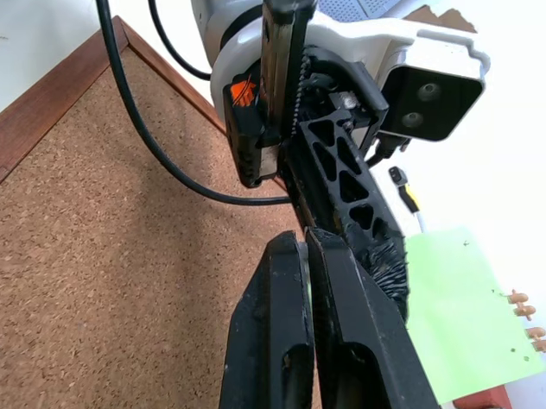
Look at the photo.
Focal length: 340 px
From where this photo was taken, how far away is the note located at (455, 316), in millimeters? 150
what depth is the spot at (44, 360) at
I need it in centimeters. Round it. 12
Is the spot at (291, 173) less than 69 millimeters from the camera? no
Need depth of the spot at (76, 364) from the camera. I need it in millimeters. 129
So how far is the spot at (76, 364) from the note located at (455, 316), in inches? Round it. 6
